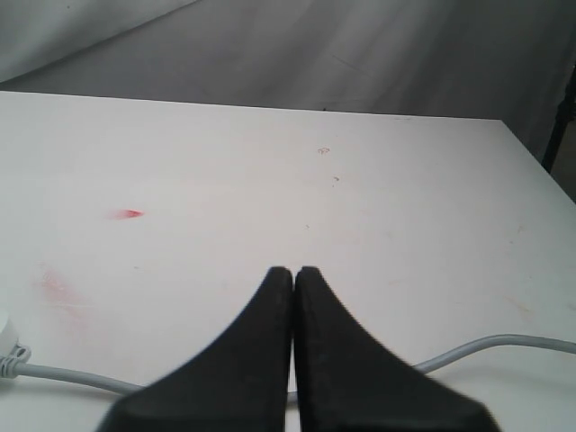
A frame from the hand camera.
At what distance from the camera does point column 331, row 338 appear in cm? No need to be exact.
8 cm.
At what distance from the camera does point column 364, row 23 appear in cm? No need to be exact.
89 cm.
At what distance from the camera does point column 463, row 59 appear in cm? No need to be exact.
93 cm.
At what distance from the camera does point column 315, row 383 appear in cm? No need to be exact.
6 cm.
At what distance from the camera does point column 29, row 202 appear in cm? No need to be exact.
45 cm.
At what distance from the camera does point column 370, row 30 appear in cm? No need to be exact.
90 cm.
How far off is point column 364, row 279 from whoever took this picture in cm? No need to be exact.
38 cm.
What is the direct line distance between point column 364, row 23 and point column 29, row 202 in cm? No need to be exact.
70 cm.
